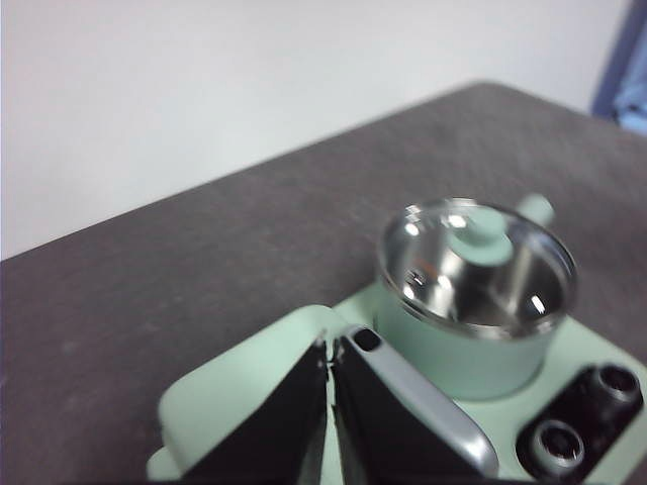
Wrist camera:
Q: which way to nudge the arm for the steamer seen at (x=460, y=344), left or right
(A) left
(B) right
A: B
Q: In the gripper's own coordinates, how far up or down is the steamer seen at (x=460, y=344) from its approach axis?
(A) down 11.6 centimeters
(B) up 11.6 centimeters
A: A
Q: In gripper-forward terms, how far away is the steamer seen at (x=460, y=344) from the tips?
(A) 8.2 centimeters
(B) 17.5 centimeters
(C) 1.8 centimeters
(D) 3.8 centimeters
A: B
